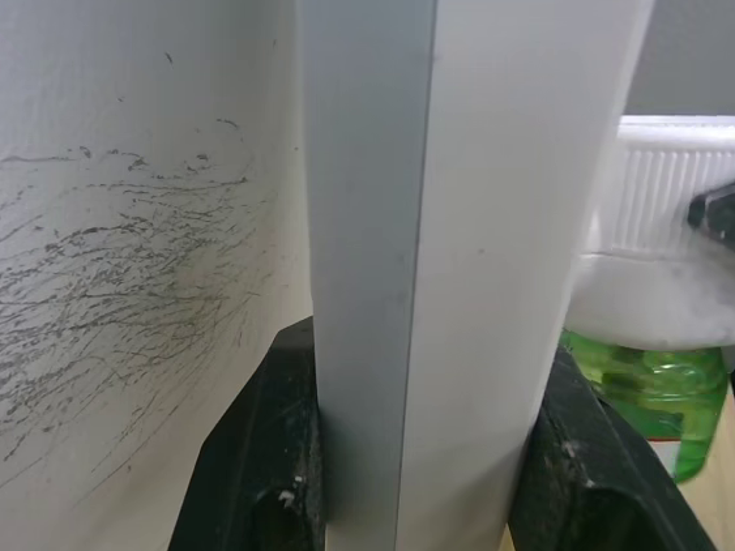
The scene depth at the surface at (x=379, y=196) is 2 inches.
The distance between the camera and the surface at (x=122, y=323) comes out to 5 inches.
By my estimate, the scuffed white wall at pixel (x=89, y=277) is 4 inches from the camera.
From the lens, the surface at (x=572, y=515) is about 2 inches away.
